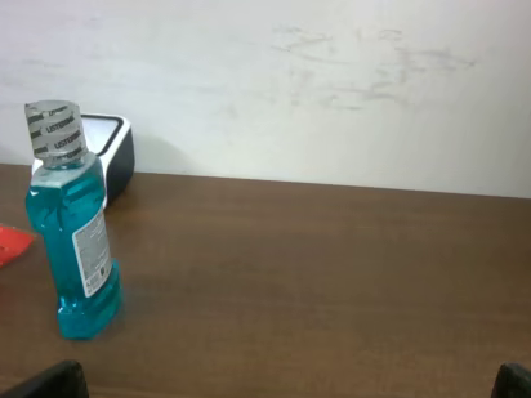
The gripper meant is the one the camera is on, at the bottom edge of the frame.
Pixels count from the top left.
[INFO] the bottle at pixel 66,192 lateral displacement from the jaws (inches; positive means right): -5.7
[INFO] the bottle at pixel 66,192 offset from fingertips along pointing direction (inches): 7.3
